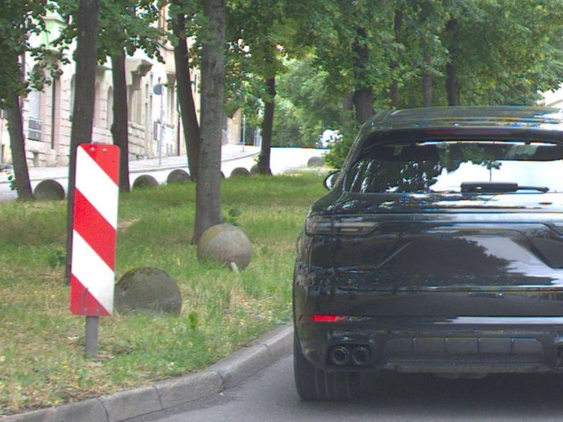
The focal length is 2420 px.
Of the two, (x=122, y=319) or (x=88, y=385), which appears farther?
(x=122, y=319)

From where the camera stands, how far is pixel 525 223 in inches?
478

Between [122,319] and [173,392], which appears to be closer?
[173,392]

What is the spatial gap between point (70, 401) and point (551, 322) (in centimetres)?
251

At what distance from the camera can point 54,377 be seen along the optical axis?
13.0m

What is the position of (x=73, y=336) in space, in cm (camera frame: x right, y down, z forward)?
(-125, 75, 1472)

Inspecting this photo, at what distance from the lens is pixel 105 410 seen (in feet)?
41.4

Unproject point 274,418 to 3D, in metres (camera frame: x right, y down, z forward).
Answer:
(-0.04, 1.12, 13.15)

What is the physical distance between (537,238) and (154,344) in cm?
346

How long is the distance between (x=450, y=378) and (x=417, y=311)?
15.4 inches

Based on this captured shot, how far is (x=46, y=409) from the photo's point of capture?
40.2 feet

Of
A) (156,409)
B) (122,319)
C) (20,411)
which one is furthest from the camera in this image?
(122,319)

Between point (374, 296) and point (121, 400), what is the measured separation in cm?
153

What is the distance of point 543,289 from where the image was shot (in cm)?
1215

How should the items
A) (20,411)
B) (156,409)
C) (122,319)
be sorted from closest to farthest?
(20,411)
(156,409)
(122,319)

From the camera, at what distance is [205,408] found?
1365cm

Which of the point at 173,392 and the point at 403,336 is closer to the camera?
the point at 403,336

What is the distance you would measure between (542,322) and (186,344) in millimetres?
3178

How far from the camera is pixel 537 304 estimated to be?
12.1 meters

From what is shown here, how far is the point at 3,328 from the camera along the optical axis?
49.7 feet

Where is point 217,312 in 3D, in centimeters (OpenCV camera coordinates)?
(-45, 71, 1706)

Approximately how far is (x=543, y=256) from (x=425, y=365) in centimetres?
81

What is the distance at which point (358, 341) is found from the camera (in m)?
12.3
